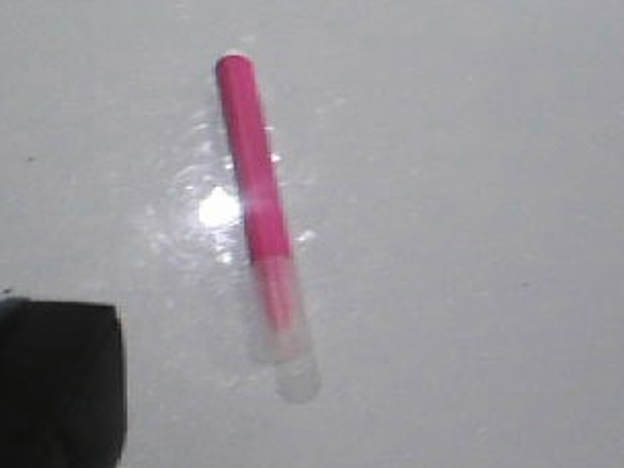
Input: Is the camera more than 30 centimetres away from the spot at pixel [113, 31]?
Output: Yes
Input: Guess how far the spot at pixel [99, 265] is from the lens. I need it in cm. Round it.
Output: 38 centimetres
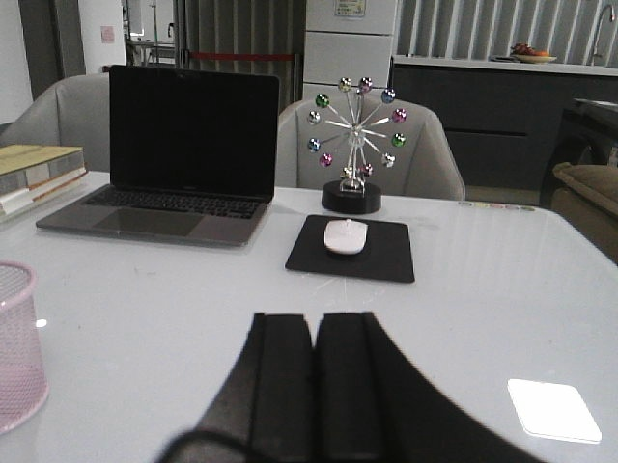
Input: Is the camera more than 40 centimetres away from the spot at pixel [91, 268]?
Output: Yes
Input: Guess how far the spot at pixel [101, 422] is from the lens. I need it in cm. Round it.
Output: 36 centimetres
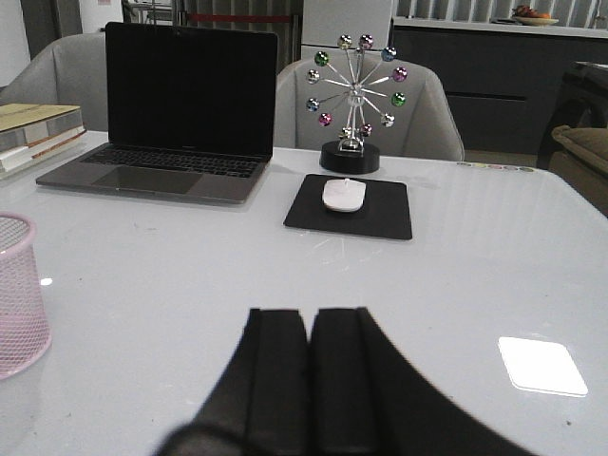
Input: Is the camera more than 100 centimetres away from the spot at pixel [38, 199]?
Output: No
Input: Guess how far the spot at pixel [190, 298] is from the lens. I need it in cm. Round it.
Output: 44 centimetres
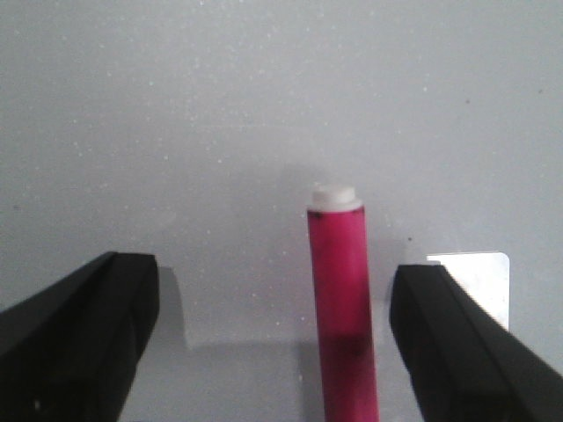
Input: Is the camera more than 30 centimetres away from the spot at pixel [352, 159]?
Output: No
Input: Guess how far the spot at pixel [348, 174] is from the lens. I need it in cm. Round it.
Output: 13 centimetres
